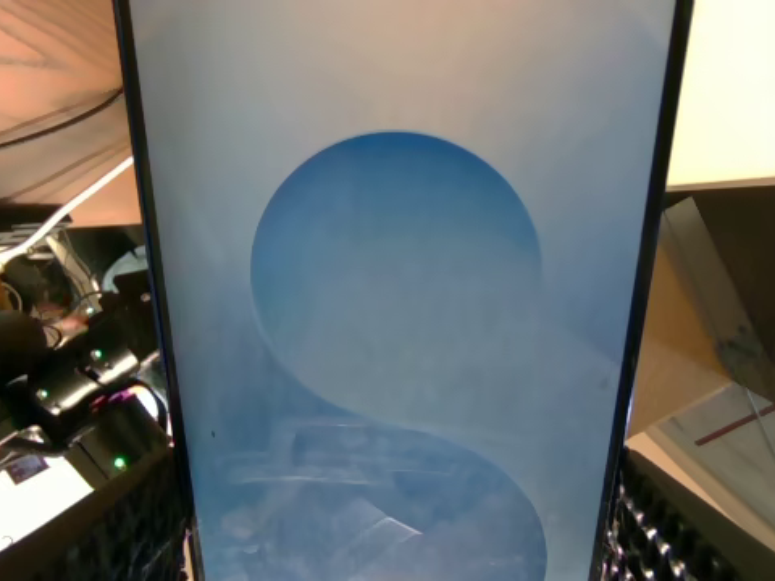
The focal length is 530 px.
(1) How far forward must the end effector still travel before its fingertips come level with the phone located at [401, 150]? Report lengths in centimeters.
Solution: Roughly 0.7 cm.
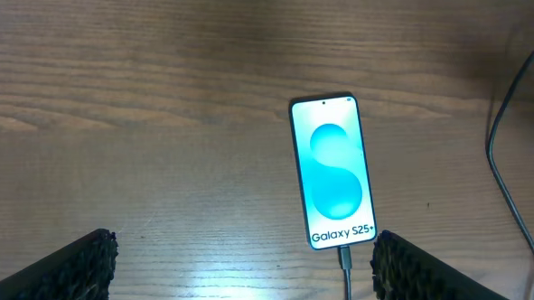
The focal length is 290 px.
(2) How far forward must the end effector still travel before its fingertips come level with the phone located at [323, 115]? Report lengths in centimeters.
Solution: Roughly 22.4 cm.
